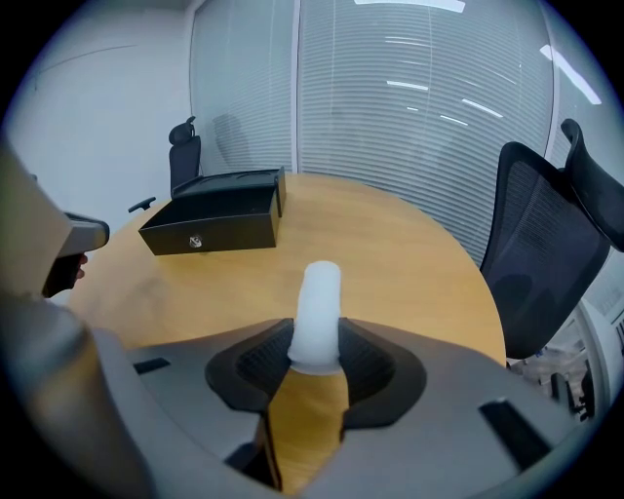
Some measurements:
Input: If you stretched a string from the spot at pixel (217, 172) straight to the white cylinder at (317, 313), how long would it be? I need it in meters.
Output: 1.413 meters
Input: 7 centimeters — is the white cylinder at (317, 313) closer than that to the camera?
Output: No
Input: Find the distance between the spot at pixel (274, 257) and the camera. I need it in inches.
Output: 7.8 inches
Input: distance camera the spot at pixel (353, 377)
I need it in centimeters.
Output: 7.1 centimeters
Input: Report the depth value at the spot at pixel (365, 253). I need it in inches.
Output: 8.4 inches
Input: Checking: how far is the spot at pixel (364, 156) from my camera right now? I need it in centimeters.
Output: 52.7 centimeters
